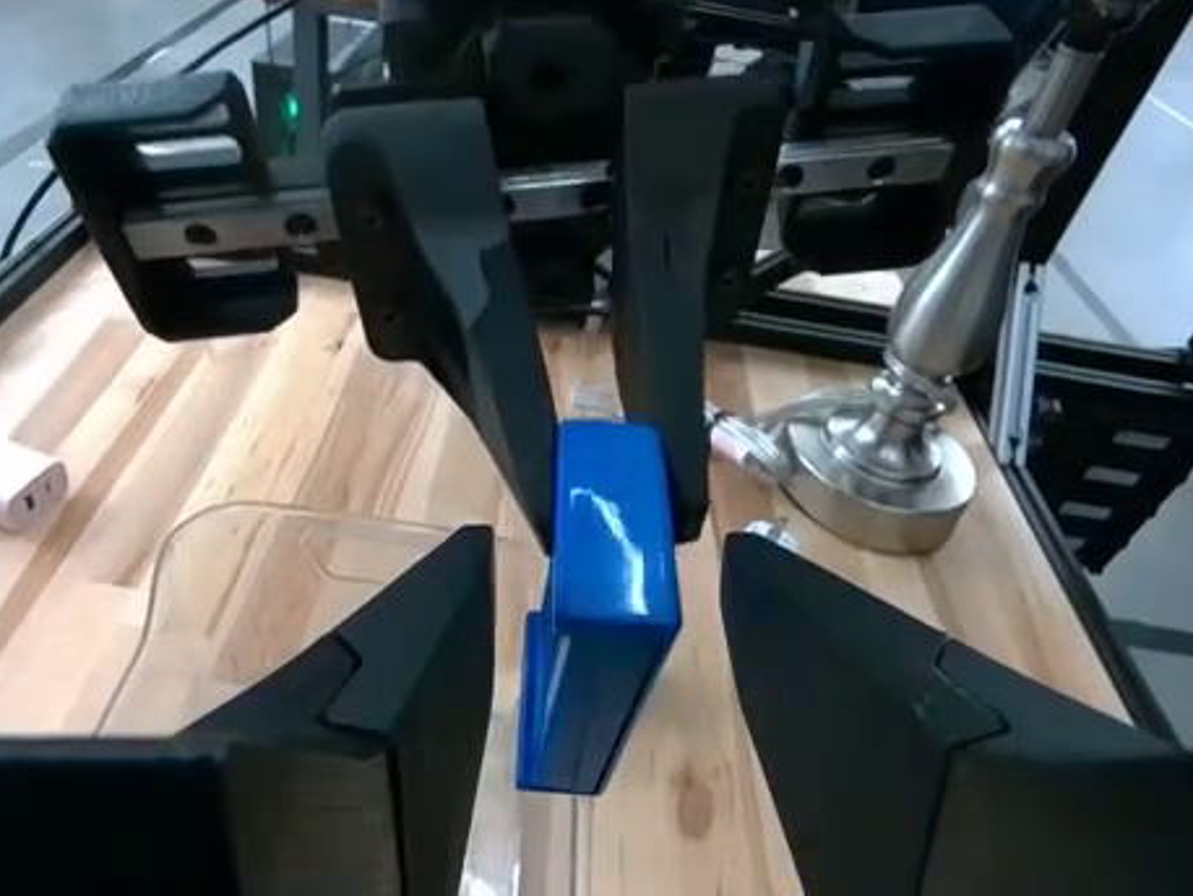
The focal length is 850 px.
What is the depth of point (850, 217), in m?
0.198
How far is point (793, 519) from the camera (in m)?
0.563
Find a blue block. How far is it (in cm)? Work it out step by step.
Position in the image: (600, 631)
Edge pixels: (543, 603), (678, 616)
Size in pixels = √((678 - 543)² + (616 - 603)²) = 136 px
True size ≈ 1.7 cm
Depth = focal length · true size / size in pixels = 850 · 1.7 / 136 = 10.6 cm
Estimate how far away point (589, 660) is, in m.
0.109
